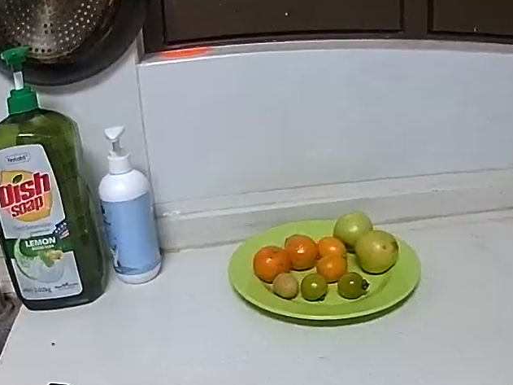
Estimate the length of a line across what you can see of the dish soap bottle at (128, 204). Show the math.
Actual size ≈ 6.0 cm
Endpoints: (100, 208), (152, 201)
Size in pixels = sqrt((152 - 100)^2 + (208 - 201)^2) = 52 px
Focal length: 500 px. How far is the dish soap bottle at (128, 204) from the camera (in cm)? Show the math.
Distance = focal length * actual size / size in pixels = 500 * 6.0 / 52 = 57.7 cm
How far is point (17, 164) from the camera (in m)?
0.452
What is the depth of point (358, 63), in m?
0.614
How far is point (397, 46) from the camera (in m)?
0.628
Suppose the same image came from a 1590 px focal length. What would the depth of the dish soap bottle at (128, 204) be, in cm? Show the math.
Distance = focal length * actual size / size in pixels = 1590 * 6.0 / 52 = 183.5 cm
